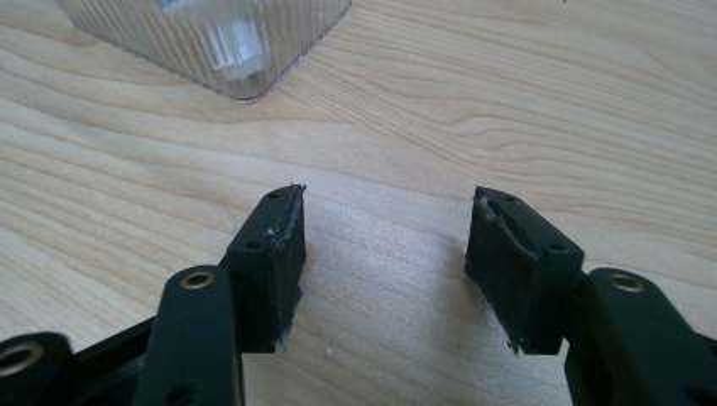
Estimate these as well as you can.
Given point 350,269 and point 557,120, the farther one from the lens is point 557,120.
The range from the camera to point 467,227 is 11cm.
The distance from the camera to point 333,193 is 12cm.
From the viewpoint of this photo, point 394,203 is 12cm away.
